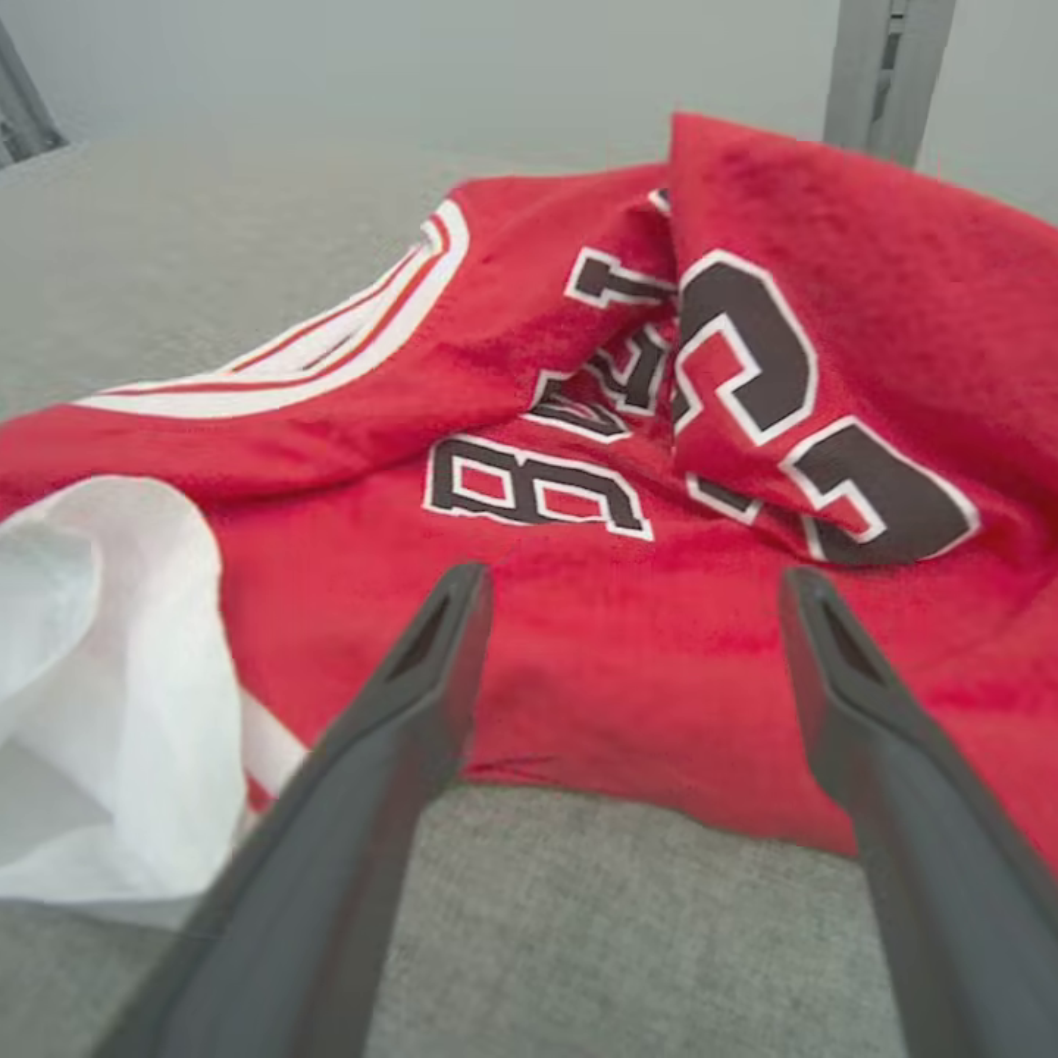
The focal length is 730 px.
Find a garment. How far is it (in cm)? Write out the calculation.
Position in the image: (989, 484)
Opposite edges: (694, 815), (848, 154)
Span in the image = √((848 − 694)² + (815 − 154)²) = 679 px
Physical span ≈ 14.7 cm
Depth = focal length × physical span ÷ span in the image = 730 × 14.7 ÷ 679 = 15.8 cm
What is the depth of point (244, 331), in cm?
26.8
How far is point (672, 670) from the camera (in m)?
0.150
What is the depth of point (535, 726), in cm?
15.0
